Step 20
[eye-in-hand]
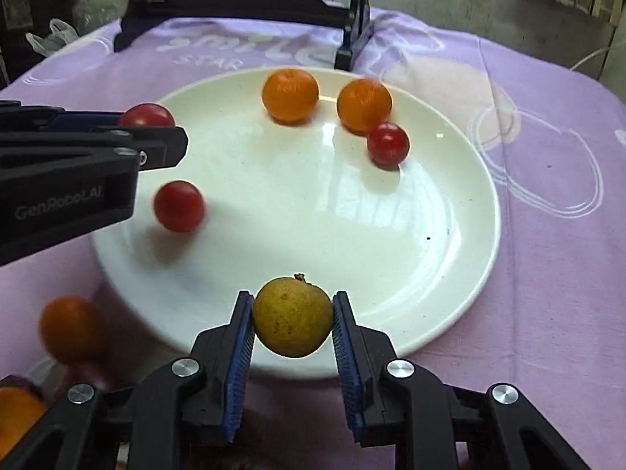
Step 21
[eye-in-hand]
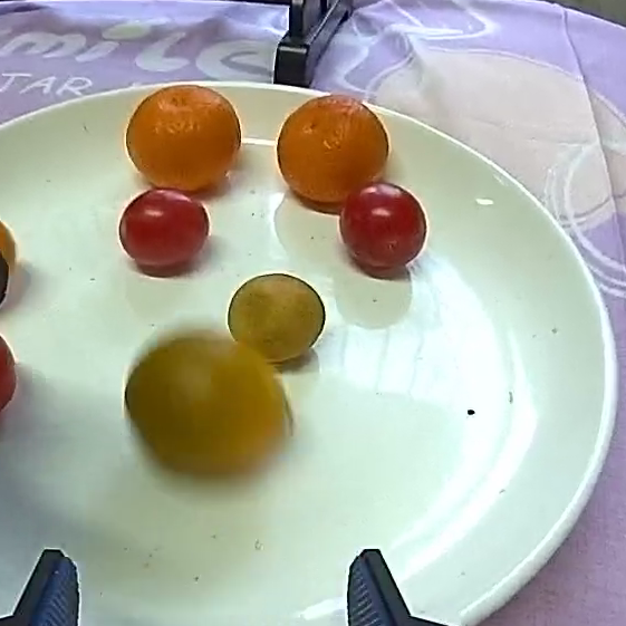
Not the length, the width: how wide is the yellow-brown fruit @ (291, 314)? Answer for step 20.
It measures about 27 millimeters.
